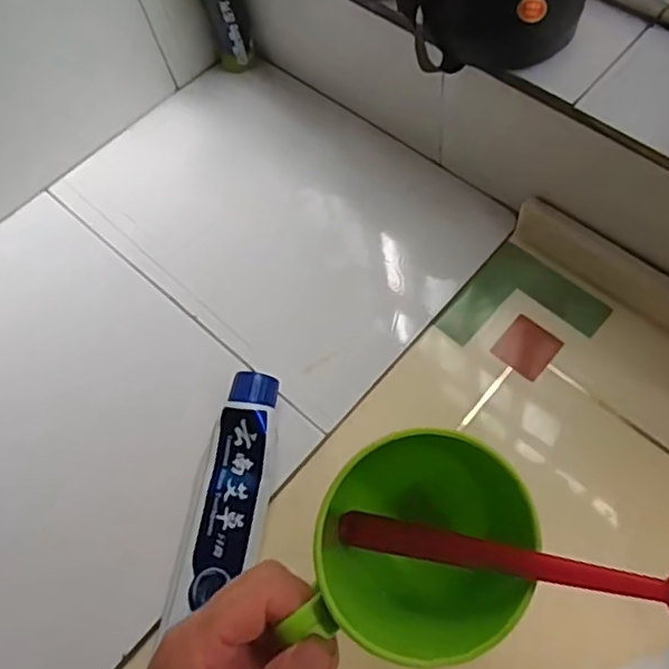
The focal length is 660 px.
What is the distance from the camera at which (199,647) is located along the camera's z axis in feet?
0.849

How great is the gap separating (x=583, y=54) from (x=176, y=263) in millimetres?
372

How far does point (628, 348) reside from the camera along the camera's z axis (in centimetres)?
45.8

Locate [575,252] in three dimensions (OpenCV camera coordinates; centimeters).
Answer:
(18.0, -6.2, 47.5)

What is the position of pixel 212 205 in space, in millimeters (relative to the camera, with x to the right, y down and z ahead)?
(-110, -118, 596)

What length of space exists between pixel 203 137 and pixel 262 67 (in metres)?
0.107

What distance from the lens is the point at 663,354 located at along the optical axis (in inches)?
17.57

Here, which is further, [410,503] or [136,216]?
[136,216]

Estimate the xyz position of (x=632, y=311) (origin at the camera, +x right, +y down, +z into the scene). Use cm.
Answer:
(21.4, -1.7, 45.7)

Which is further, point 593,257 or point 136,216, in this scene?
point 136,216

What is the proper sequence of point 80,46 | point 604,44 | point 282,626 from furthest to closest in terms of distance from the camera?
point 80,46, point 604,44, point 282,626

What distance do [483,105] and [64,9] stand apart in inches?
13.77

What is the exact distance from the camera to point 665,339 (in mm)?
446

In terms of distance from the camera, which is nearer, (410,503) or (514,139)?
(410,503)

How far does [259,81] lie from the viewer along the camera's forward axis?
0.626 metres

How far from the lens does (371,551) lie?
0.326 metres

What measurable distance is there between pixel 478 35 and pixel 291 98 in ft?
0.837

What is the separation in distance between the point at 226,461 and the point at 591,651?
25.2cm

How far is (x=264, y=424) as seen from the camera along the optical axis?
1.457ft

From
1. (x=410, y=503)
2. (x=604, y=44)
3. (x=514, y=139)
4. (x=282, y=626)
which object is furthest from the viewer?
(x=514, y=139)

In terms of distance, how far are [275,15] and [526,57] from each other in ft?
0.913

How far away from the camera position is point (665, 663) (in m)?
0.519

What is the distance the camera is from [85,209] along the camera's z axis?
1.904 ft
